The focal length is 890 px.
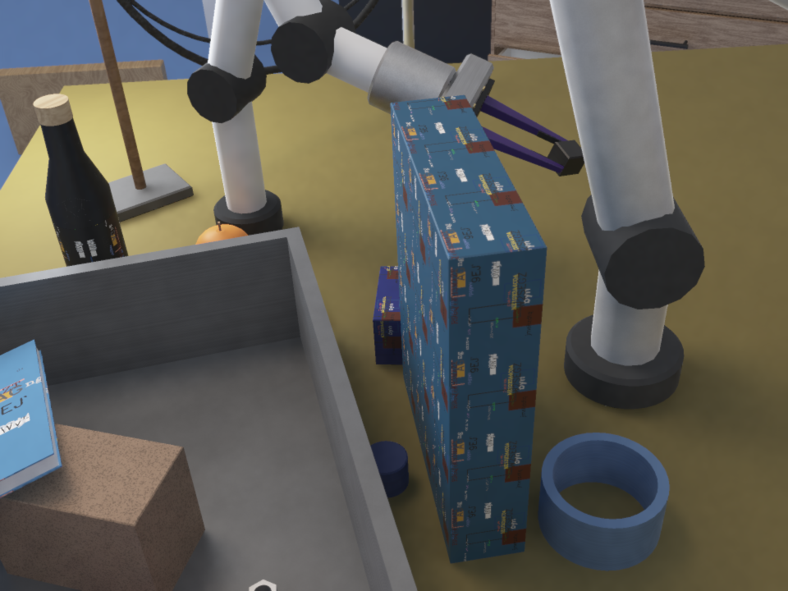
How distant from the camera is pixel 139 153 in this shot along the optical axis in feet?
3.951

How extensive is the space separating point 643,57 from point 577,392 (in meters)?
0.313

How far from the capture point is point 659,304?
0.717m

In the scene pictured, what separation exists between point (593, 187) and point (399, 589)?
34.6cm

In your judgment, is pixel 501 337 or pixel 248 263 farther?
pixel 248 263

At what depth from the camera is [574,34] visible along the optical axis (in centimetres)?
60.1

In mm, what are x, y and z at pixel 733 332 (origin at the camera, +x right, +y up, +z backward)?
(326, -36, -855)

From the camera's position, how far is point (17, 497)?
60.2cm

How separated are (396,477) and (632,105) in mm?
330

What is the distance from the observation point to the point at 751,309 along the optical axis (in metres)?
0.883

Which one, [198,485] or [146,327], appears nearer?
[198,485]

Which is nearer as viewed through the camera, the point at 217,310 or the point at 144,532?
the point at 144,532

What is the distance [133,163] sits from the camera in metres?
1.074

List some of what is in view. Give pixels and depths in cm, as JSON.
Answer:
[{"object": "block", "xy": [567, 157], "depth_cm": 81.6}]

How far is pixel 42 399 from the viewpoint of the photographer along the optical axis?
65.5 centimetres

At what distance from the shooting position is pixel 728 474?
0.715m

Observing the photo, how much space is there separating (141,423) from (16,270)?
318 mm

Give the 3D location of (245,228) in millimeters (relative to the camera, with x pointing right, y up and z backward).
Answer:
(-166, 75, -995)
